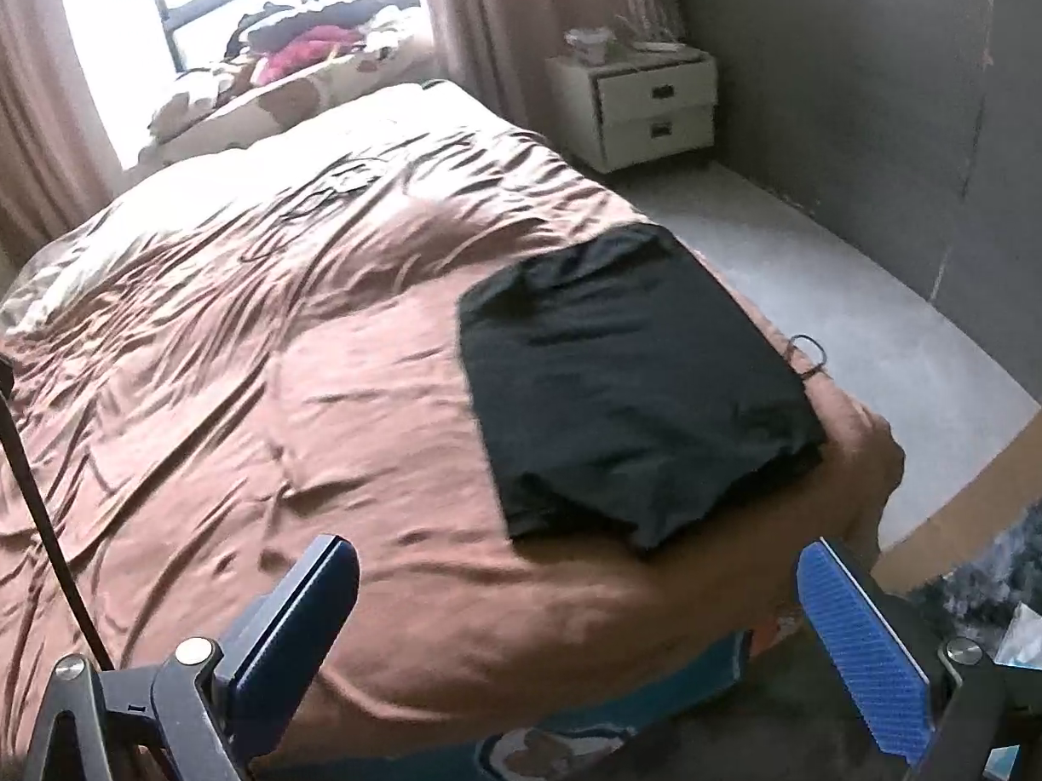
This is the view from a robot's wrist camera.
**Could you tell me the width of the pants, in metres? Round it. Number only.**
0.25

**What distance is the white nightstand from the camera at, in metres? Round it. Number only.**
1.55

